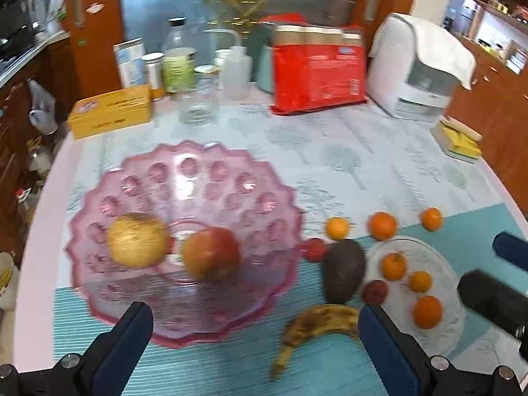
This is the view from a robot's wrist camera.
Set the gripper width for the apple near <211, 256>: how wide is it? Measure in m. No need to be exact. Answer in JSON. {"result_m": 0.06}
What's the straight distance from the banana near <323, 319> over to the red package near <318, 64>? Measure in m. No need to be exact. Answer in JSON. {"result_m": 0.51}
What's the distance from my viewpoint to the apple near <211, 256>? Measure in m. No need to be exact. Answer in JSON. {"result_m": 0.28}
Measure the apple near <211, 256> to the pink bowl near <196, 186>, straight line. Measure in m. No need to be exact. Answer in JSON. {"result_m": 0.14}
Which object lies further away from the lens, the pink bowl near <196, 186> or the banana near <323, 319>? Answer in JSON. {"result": "pink bowl"}
